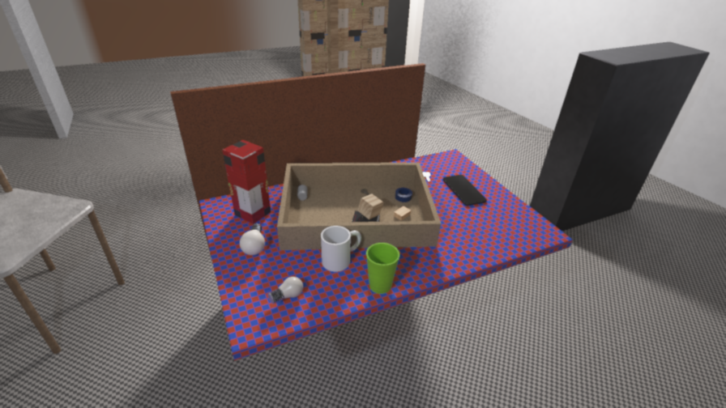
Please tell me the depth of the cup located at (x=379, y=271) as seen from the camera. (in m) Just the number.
0.88

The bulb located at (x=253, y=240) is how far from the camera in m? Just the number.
0.99

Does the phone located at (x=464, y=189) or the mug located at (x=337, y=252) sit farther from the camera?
phone

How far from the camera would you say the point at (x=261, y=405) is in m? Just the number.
1.51

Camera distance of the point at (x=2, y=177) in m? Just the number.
1.72

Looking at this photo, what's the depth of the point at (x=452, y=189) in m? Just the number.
1.28

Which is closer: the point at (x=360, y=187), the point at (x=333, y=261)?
point at (x=333, y=261)

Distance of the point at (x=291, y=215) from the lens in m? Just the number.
1.15

